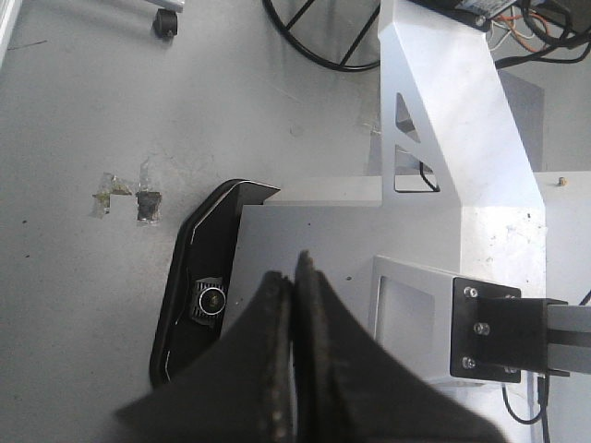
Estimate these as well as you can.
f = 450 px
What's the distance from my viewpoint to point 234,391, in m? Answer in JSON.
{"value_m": 0.065}
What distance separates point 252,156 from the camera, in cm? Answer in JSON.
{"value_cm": 108.2}
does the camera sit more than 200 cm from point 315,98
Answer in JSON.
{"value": false}
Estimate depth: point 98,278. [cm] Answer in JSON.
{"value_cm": 88.8}
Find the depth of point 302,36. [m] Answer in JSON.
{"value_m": 1.214}
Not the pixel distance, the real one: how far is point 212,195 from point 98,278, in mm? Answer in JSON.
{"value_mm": 273}
